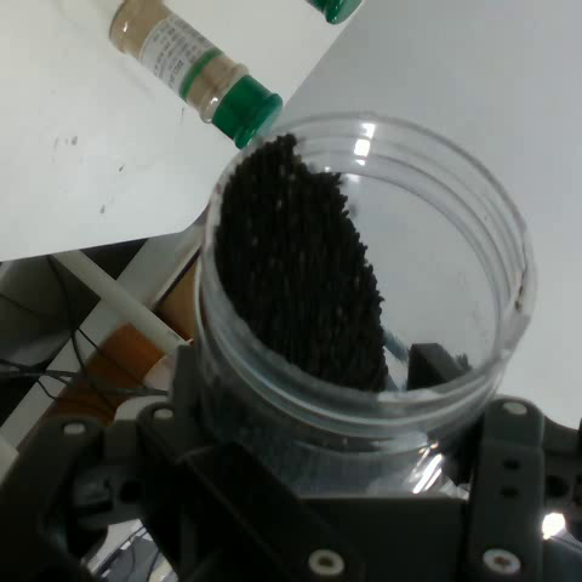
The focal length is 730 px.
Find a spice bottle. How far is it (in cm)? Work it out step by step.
Position in the image: (216, 85)
Endpoints: (174, 90), (213, 44)
Size in pixels = √((213 − 174)² + (90 − 44)²) = 60 px
Real size ≈ 3.2 cm
Depth = focal length × real size / size in pixels = 730 × 3.2 / 60 = 38.9 cm
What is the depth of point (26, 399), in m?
1.351
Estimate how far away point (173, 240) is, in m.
1.277
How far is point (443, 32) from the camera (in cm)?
83.3
